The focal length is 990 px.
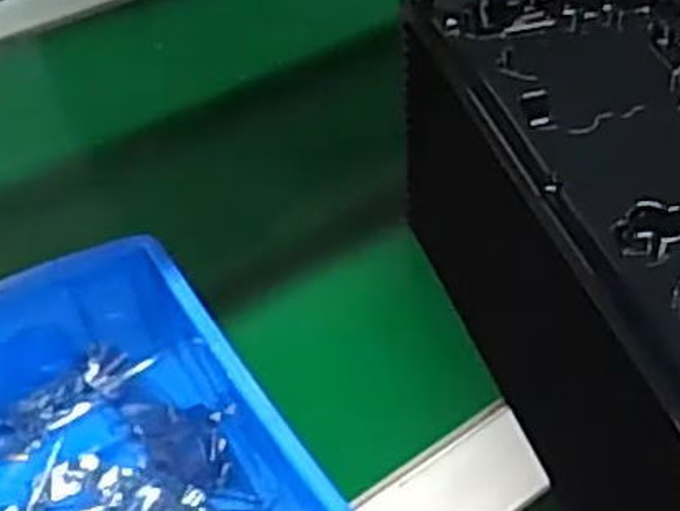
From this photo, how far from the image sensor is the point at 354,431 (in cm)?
44.4

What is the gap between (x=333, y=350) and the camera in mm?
481

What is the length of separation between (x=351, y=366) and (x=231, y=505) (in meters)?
0.10

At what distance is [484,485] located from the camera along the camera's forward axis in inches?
15.82

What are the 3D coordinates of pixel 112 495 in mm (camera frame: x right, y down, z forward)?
(-86, 94, 405)

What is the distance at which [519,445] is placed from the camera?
0.41 metres

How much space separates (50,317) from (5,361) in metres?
0.03

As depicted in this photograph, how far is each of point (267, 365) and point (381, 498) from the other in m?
0.10

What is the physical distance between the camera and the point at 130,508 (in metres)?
0.40

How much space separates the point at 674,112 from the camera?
355mm

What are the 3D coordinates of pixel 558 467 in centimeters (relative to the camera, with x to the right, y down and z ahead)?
(8.9, 8.7, 39.3)

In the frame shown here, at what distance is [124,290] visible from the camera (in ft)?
1.46

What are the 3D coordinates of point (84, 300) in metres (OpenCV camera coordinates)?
(-0.102, 0.020, 0.438)

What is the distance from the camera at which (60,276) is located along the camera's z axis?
0.43m

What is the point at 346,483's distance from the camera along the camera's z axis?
422 millimetres
